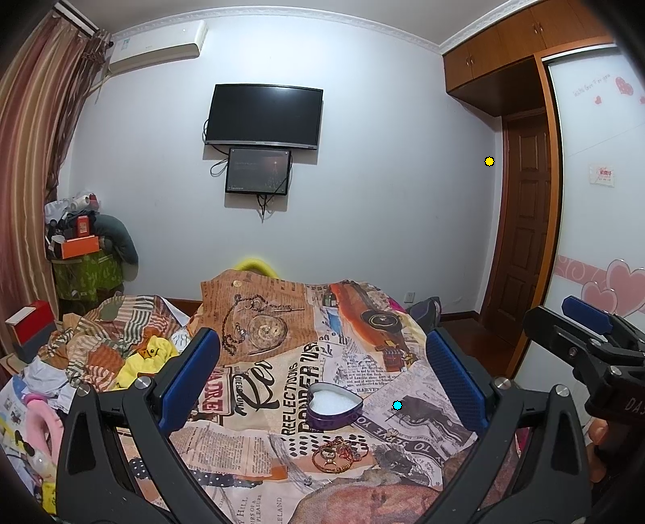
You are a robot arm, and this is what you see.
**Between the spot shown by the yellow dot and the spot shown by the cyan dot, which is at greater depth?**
The spot shown by the yellow dot

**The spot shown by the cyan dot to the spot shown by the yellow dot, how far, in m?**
Approx. 2.33 metres

